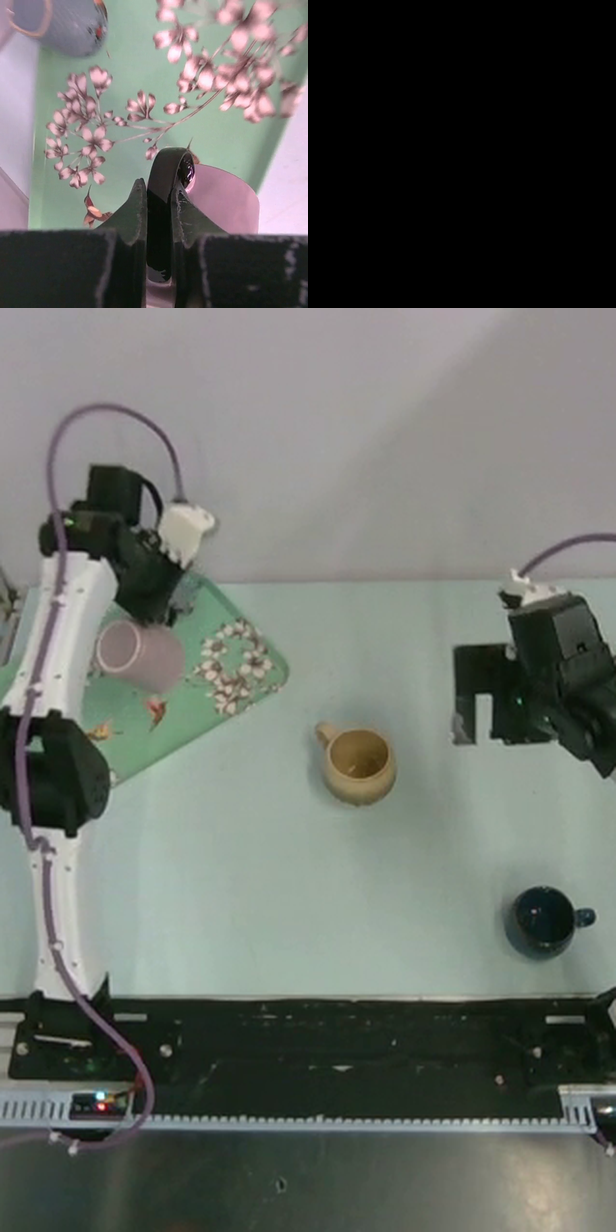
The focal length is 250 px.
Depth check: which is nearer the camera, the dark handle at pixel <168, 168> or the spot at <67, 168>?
The dark handle at pixel <168, 168>.
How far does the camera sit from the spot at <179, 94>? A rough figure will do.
About 30 centimeters.
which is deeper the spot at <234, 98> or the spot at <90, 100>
The spot at <90, 100>.
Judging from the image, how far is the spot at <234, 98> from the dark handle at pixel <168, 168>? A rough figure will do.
About 19 centimeters.
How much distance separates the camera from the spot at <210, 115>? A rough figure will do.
About 30 centimeters.
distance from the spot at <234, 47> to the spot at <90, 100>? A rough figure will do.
About 19 centimeters.
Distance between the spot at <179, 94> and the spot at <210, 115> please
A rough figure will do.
About 4 centimeters.
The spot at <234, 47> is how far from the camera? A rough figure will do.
About 27 centimeters.
